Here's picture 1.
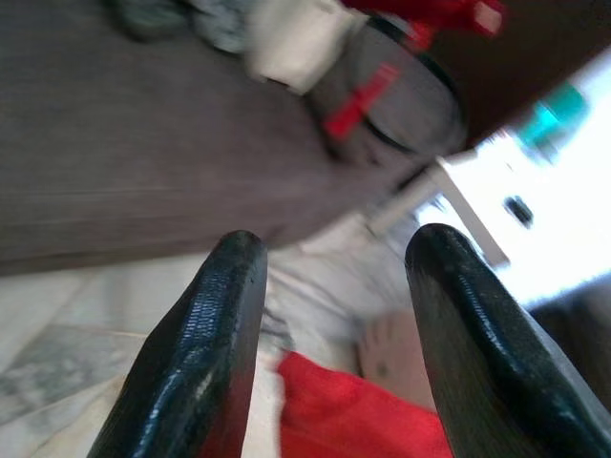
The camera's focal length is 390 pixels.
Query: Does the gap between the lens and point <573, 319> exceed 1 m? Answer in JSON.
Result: {"estimate": false}
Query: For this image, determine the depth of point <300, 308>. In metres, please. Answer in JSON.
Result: {"estimate_m": 0.969}
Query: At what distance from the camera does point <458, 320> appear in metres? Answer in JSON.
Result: {"estimate_m": 0.068}
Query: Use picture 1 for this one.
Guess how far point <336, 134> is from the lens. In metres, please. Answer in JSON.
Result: {"estimate_m": 0.646}
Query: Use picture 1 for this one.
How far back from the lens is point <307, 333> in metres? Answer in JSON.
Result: {"estimate_m": 0.945}
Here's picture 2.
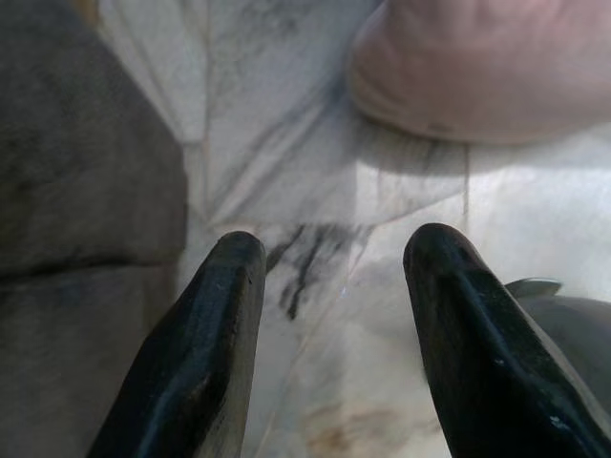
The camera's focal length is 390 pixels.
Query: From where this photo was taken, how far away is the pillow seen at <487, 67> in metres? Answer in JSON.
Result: {"estimate_m": 0.380}
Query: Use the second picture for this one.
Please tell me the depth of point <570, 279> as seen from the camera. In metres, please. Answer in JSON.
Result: {"estimate_m": 0.611}
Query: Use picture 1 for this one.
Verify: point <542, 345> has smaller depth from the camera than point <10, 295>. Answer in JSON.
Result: {"estimate": true}
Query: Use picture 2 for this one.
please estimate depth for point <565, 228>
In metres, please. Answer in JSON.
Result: {"estimate_m": 0.616}
